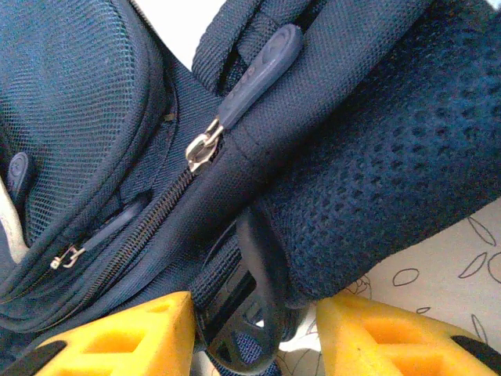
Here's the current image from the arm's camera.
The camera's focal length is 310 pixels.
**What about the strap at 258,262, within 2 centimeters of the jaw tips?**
No.

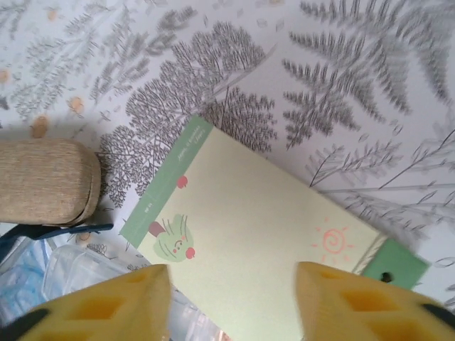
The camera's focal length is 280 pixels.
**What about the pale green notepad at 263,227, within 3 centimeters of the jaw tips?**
No.

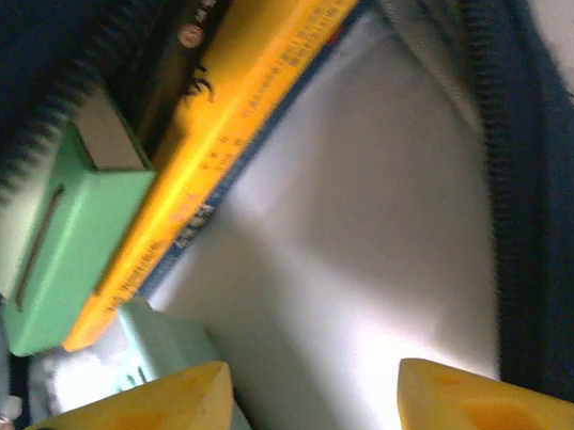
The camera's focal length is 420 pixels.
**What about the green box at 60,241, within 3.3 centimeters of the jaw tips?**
No.

